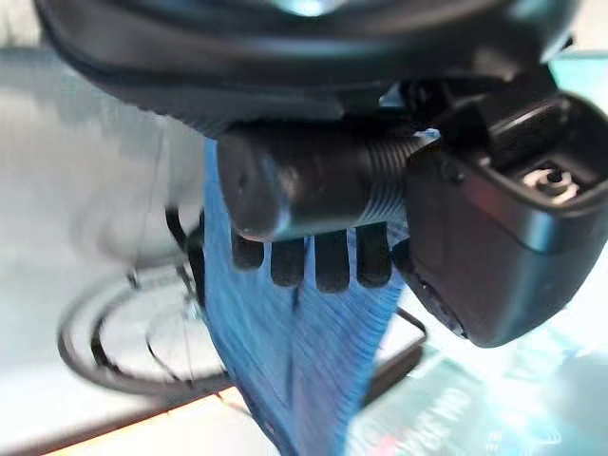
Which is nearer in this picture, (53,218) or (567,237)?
(567,237)

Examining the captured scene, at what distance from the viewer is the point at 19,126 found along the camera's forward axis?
1.647 feet

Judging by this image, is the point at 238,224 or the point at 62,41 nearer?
the point at 62,41

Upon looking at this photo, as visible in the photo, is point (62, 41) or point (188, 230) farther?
point (188, 230)

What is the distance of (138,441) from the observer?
904 millimetres

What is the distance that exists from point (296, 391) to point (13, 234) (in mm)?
628

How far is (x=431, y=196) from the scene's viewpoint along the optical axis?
6.8 centimetres

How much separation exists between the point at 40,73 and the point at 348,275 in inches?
27.03

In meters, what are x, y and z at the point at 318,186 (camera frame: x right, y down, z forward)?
(0.000, -0.013, 0.071)

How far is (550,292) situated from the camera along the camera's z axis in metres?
0.057

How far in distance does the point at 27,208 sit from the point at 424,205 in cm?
75.9

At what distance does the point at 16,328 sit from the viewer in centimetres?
60.6

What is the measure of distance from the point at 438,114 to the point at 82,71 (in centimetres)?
6.4

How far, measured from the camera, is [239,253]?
0.130 metres

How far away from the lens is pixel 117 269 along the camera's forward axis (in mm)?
703

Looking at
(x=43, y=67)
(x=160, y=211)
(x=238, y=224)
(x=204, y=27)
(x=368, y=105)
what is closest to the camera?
(x=204, y=27)

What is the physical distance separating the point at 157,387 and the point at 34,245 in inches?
15.86

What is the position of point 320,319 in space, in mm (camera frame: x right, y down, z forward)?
(3, 85, 298)

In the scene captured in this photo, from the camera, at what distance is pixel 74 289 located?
25.82 inches

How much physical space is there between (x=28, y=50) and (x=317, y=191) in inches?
27.72

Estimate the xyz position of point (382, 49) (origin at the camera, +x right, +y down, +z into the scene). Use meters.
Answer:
(0.009, -0.027, 0.042)

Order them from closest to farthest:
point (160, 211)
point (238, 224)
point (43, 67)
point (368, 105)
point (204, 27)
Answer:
point (204, 27), point (368, 105), point (238, 224), point (43, 67), point (160, 211)

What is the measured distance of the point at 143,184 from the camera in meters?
0.675
